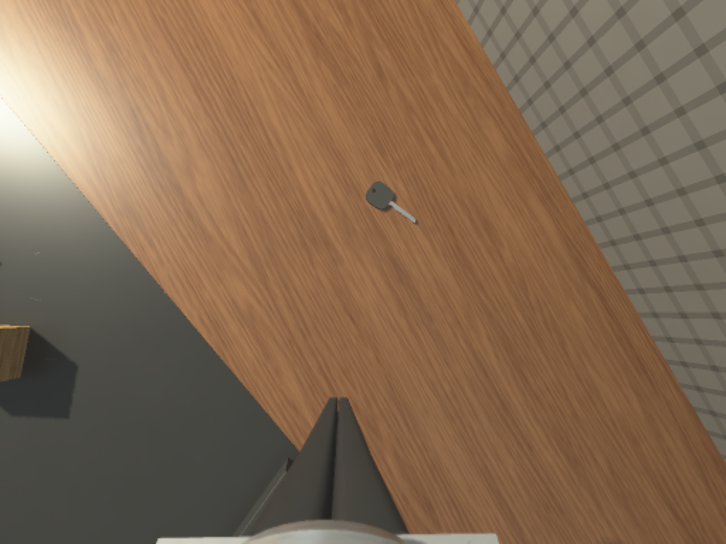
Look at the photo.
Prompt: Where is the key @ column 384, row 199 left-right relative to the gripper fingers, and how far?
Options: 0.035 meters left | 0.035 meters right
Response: 0.035 meters right

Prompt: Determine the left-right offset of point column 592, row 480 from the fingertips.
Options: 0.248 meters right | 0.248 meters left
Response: 0.248 meters right

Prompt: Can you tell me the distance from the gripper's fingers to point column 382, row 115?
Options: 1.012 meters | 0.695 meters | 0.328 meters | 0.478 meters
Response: 0.328 meters

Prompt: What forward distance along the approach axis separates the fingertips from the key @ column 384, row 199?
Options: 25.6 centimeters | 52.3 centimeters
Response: 25.6 centimeters

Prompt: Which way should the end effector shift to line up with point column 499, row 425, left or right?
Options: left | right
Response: right

